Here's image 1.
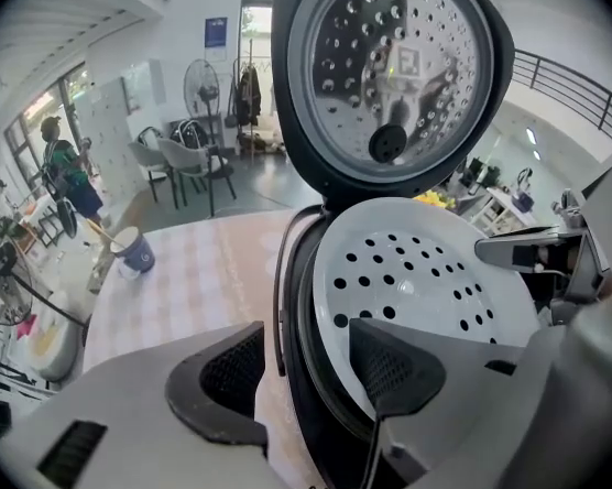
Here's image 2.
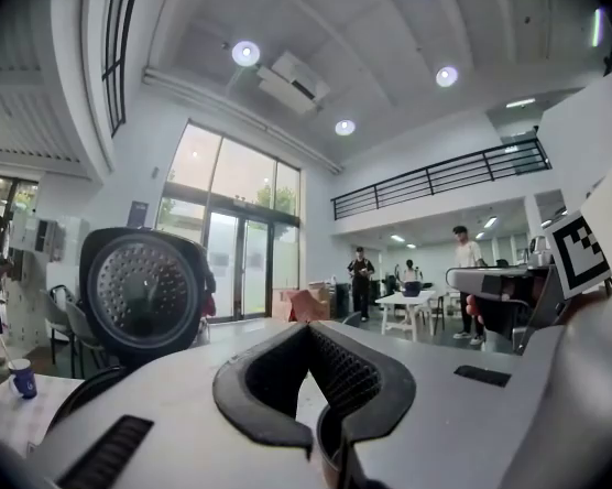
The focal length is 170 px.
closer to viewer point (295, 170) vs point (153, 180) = point (153, 180)
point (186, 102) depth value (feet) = 8.7
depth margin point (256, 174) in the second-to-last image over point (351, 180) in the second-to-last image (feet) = 6.4
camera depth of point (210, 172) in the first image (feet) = 4.0
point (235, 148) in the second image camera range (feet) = 12.3
